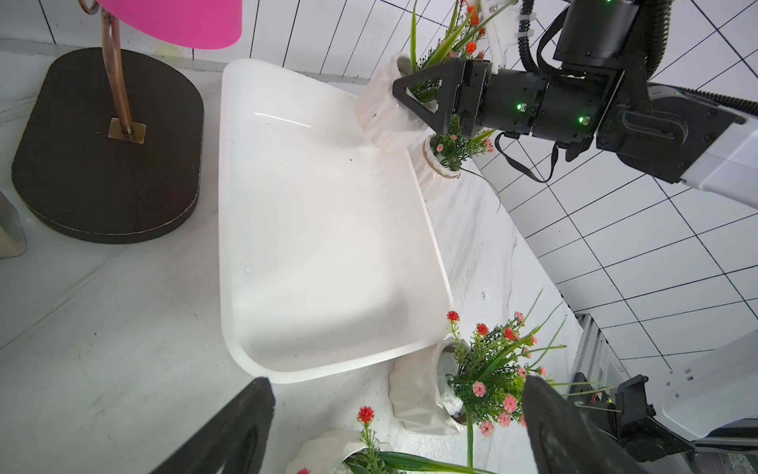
Which vertical direction in the image should the gripper move in to avoid contact with the potted gypsophila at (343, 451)?

up

As seen in the picture, which way should the gripper move horizontally to make room between itself and the potted gypsophila?

right

Please state how far the potted gypsophila at (343, 451) has to travel left/right, up/down and forward/back, in directions relative to the camera, to get to the flower pot at (391, 125). (Unit: centimetres)

right 3.6, up 28.3 and forward 14.1

